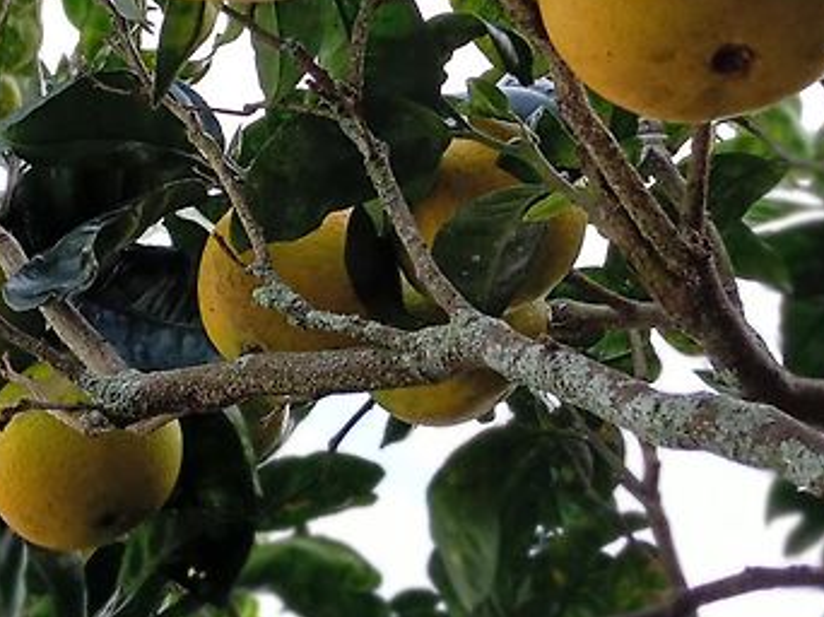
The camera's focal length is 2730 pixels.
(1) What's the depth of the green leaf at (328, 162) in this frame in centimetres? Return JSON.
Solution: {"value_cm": 107.6}
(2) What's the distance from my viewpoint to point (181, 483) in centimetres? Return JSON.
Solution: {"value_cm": 122.6}
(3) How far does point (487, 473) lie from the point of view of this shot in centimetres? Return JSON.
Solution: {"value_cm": 129.7}
